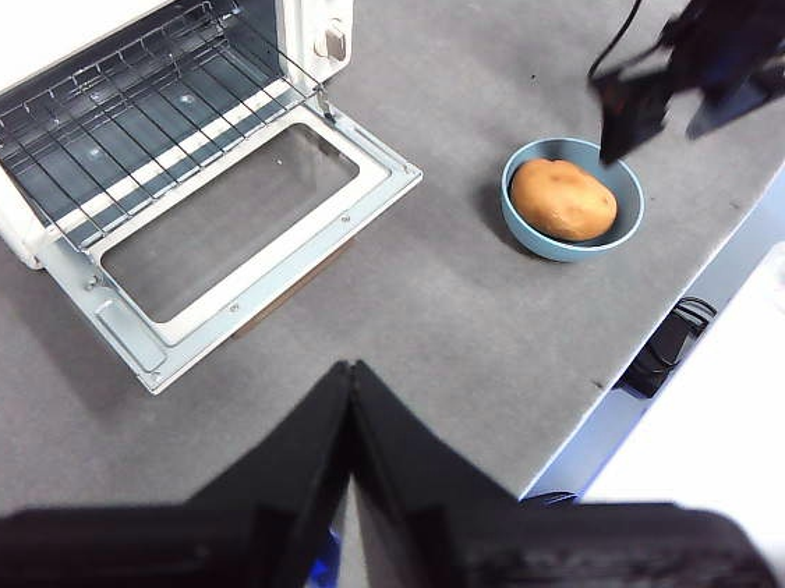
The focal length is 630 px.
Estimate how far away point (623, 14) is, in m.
0.75
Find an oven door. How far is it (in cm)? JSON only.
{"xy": [372, 191], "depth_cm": 55.1}
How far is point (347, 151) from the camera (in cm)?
58.2
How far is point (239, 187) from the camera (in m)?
0.61
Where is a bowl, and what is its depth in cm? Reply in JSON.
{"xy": [628, 205], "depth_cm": 55.2}
